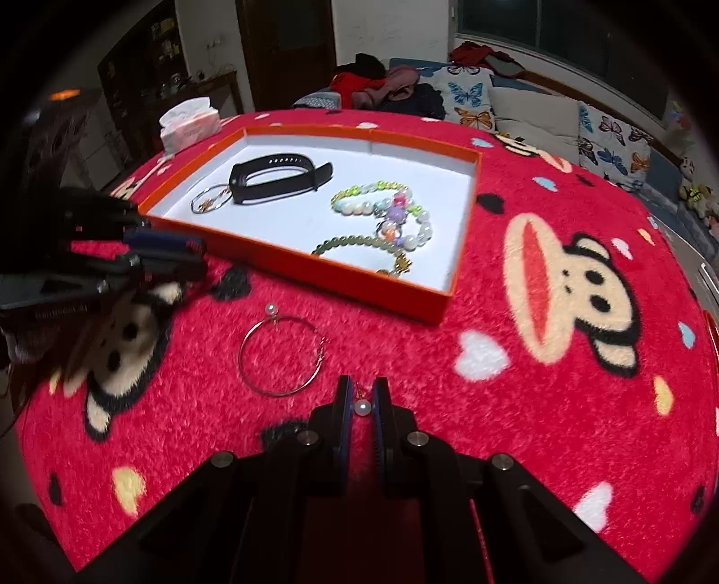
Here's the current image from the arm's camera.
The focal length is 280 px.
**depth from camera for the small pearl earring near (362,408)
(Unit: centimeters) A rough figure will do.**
13 centimeters

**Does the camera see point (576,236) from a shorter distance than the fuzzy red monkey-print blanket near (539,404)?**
nope

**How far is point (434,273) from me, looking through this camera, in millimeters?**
173 millimeters

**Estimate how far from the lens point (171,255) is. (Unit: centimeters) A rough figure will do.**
13 centimeters

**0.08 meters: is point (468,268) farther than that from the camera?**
yep

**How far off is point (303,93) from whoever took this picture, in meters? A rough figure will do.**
1.78 meters

